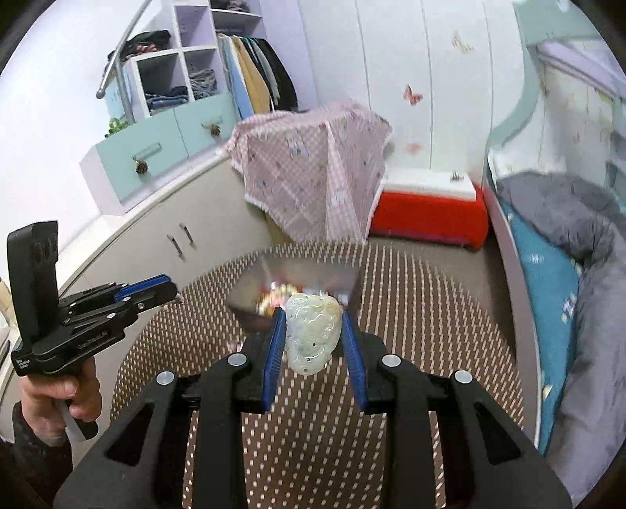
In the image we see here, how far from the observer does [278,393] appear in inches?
9.41

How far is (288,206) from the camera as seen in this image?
1099 millimetres

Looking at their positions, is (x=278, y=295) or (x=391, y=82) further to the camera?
(x=391, y=82)

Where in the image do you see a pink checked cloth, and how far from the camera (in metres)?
(313, 172), 0.939 metres

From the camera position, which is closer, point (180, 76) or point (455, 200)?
point (180, 76)

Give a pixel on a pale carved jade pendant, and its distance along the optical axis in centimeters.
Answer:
(312, 333), 11.9 centimeters

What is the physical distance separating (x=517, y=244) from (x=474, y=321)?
780 millimetres

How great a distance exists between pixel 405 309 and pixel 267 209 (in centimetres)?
98.8

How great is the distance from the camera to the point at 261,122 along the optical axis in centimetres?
102.8

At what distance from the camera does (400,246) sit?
142.7cm

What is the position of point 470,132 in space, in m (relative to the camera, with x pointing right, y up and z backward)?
(0.970, 0.753, -1.103)

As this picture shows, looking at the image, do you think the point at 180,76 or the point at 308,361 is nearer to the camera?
the point at 308,361

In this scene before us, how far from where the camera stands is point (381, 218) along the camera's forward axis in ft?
4.563

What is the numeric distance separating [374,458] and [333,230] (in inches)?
33.74

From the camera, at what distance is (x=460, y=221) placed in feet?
3.860

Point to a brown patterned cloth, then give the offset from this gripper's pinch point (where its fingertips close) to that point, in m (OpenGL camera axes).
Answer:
[411, 313], offset (0.127, -0.039, -0.159)

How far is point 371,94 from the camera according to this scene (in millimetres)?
1228

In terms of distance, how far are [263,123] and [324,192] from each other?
0.479m

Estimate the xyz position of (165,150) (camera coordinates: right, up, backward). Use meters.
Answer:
(-0.578, 0.415, -0.763)

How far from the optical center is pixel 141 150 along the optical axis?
66.7cm

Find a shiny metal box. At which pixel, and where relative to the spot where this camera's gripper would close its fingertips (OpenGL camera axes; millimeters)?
[337, 276], offset (31, 10, -180)

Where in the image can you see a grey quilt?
(567, 219)
